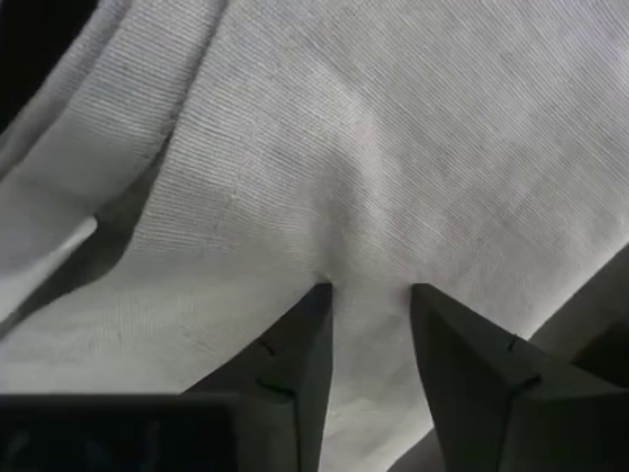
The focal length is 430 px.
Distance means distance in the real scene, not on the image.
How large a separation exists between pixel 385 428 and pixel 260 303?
59 mm

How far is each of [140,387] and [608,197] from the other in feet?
0.42

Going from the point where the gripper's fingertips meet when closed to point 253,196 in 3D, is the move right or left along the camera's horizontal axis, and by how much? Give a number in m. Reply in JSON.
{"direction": "left", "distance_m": 0.030}

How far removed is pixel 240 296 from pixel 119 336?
0.099 ft

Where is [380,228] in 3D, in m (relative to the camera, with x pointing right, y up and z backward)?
(0.016, 0.002, -0.099)

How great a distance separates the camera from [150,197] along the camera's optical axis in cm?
8.7

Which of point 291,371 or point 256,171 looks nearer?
point 291,371

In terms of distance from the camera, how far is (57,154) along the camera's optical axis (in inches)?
3.17

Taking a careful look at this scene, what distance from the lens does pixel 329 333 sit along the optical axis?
3.42 inches

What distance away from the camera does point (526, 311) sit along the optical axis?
11.7 cm

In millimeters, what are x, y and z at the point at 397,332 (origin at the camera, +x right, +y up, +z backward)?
(23, -26, -114)

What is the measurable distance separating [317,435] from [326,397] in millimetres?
11

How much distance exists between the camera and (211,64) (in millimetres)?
79

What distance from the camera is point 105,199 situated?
88mm

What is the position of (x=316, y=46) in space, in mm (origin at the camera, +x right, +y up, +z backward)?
(0, 36, -81)

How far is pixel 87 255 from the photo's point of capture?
9.3 cm

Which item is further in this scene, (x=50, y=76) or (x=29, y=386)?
(x=29, y=386)

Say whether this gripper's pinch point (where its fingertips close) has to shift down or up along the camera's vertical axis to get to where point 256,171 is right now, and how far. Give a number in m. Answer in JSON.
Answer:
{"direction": "up", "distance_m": 0.032}

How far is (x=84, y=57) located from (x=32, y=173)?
2.5cm

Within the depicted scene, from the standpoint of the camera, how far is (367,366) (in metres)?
0.12

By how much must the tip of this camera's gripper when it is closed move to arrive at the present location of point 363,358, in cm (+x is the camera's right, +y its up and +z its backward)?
(-0.4, -1.5, -0.8)

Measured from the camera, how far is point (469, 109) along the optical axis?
90 mm

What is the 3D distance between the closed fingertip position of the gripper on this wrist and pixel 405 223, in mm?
24

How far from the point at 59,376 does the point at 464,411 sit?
0.09m
